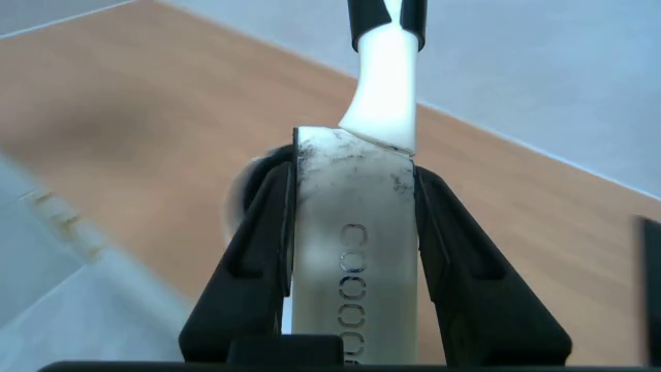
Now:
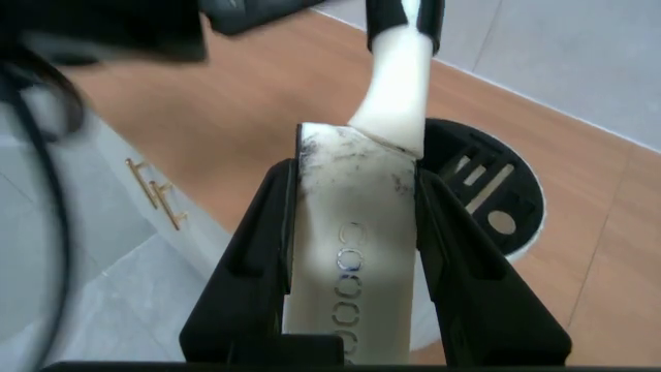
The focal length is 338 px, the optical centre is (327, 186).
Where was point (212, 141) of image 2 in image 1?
[118, 168]
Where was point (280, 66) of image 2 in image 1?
[196, 86]
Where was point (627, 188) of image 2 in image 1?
[518, 188]
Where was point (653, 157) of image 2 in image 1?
[539, 158]
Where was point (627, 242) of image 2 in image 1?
[517, 238]
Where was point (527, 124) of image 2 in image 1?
[434, 133]
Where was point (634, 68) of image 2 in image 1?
[516, 81]
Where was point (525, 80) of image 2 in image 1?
[431, 92]
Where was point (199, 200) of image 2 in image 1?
[100, 233]
